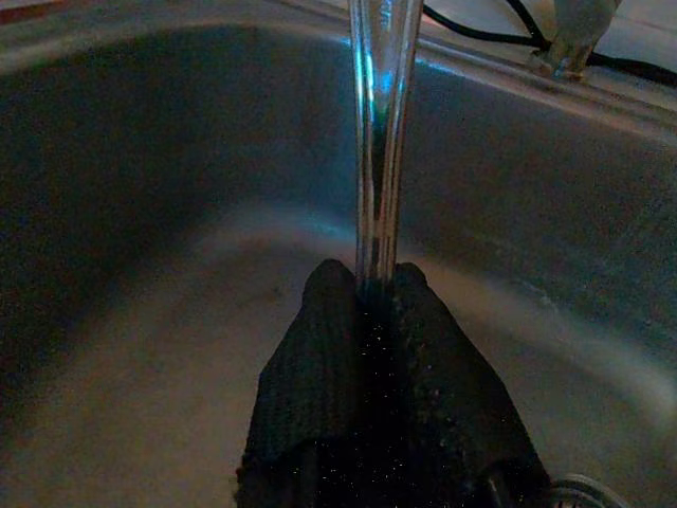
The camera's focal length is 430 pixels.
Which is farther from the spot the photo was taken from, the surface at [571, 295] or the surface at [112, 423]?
The surface at [571, 295]
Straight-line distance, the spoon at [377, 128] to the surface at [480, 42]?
About 25.3 cm
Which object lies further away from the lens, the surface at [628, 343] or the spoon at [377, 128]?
The surface at [628, 343]
